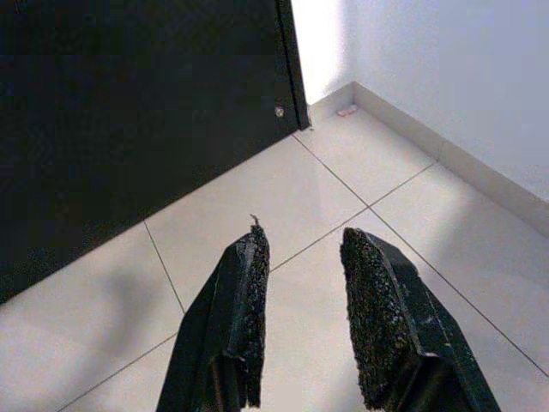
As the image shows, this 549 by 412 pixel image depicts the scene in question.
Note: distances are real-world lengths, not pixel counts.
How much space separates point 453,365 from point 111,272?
1.071m

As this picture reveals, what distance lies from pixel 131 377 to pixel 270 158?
729 mm

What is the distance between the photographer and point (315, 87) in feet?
3.723

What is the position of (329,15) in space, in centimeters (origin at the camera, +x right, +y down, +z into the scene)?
(15.6, -53.6, 100.2)

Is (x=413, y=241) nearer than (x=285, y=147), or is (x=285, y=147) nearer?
(x=413, y=241)

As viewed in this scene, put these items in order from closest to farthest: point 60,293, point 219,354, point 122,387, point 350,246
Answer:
1. point 219,354
2. point 350,246
3. point 122,387
4. point 60,293

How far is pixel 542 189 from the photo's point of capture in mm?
786

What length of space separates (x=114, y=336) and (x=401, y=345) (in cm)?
97.1

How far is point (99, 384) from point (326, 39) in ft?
3.656

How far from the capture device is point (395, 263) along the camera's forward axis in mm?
86

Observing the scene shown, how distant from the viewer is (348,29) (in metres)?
1.051

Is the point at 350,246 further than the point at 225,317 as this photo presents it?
Yes

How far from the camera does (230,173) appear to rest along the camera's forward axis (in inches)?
44.78

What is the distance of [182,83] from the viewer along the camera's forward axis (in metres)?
0.890

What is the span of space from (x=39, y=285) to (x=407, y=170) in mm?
1137

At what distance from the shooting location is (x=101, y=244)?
1.055 meters

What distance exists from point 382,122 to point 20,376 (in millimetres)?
1253

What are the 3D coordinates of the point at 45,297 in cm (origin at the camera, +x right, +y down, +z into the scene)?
(-66.5, 28.0, 98.0)

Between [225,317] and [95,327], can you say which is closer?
[225,317]

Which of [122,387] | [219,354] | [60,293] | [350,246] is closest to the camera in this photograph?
[219,354]

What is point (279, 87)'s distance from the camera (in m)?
1.053

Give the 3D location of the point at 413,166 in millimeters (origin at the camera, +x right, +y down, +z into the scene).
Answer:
(403, -97, 1007)

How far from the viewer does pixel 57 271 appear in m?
1.029
